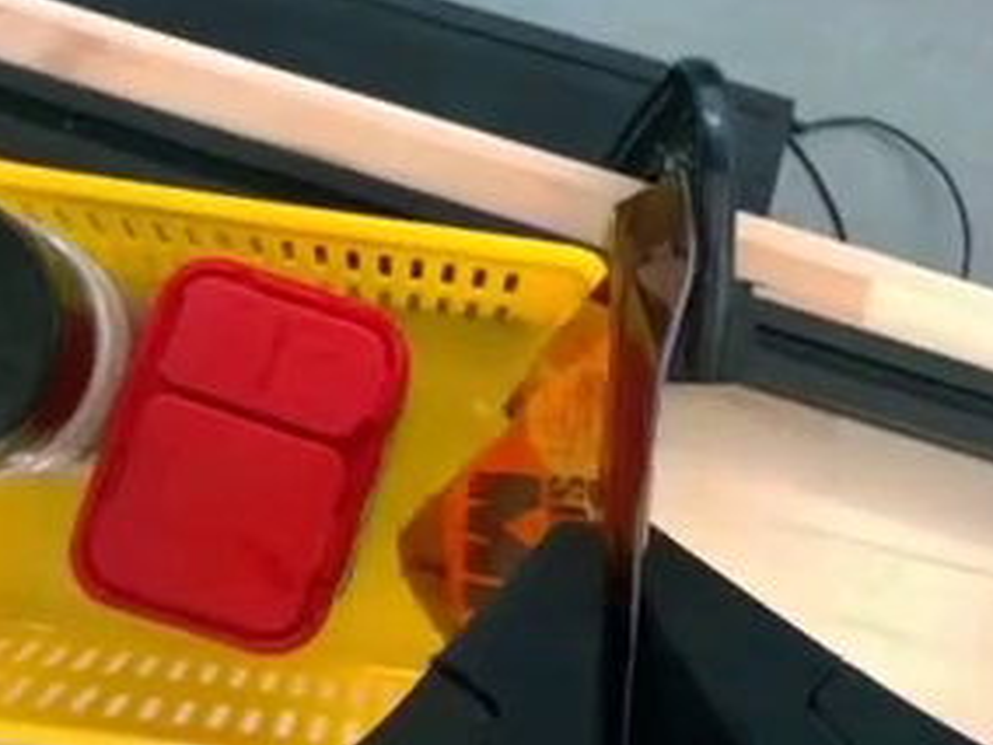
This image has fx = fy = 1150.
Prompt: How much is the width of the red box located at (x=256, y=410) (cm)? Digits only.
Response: 4.7

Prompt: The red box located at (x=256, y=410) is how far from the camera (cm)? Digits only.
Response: 20.1

